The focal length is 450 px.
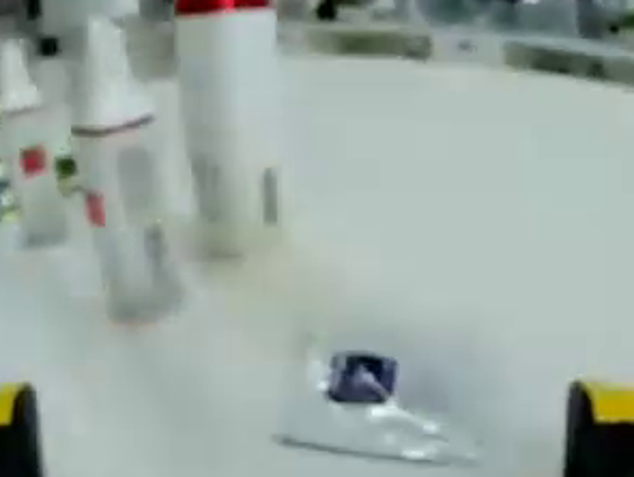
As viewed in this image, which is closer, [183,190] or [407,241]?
[407,241]

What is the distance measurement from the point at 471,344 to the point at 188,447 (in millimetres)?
120

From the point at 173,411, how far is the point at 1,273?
0.524ft

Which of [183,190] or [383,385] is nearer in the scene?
[383,385]

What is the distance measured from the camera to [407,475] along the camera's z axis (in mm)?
130

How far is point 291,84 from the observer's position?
2.533 feet

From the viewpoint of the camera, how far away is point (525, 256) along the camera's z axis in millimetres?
245

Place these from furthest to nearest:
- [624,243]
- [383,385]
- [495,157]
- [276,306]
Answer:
[495,157], [624,243], [276,306], [383,385]

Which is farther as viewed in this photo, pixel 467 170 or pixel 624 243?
pixel 467 170

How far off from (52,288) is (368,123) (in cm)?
39.4

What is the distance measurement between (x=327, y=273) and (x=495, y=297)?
86 mm

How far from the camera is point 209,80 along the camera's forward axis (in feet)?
0.644

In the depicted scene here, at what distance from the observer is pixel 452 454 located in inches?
5.34

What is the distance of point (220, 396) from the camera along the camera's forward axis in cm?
16.1

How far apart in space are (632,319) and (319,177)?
251 mm

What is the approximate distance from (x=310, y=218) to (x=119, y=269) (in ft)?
0.465

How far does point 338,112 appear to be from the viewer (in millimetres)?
570

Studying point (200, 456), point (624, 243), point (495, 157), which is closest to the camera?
point (200, 456)

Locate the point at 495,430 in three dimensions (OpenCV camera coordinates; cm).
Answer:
(6.2, 6.9, 14.2)

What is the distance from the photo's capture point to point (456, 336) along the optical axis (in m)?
0.190

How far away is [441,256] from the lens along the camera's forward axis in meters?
0.250

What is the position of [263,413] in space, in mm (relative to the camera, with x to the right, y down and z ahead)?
(-19, 63, 155)

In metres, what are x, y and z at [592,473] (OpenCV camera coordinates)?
(0.052, 0.047, 0.068)
